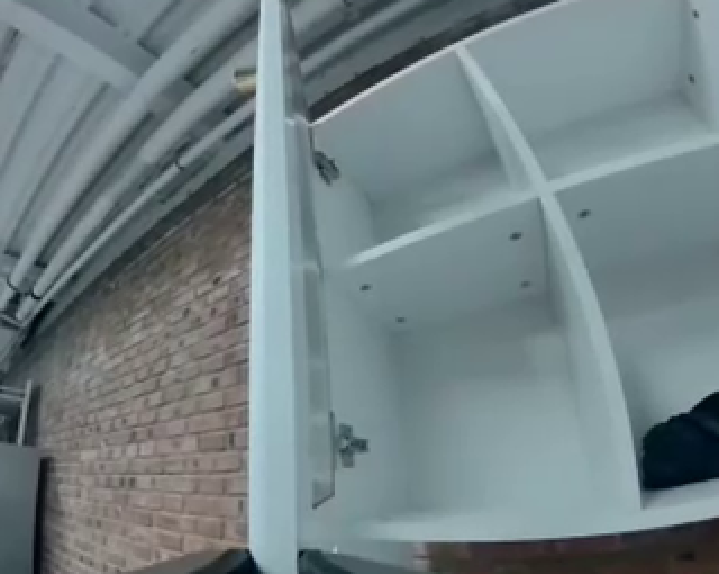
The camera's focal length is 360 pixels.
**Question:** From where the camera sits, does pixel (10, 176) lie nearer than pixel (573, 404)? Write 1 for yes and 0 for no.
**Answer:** 0

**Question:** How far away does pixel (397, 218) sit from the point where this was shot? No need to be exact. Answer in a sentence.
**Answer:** The camera is separated from pixel (397, 218) by 76 cm.

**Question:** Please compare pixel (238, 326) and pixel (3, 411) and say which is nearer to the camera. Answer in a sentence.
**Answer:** Measured from the camera, the closer of pixel (238, 326) and pixel (3, 411) is pixel (238, 326).

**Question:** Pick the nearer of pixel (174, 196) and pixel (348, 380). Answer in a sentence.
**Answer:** Between pixel (174, 196) and pixel (348, 380), the lens is nearest to pixel (348, 380).

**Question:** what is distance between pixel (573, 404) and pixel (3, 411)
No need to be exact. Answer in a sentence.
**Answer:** Measured point to point, pixel (573, 404) and pixel (3, 411) are 313 cm apart.

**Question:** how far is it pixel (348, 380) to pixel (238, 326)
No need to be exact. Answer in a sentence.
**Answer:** The estimated distance from pixel (238, 326) to pixel (348, 380) is 65 cm.

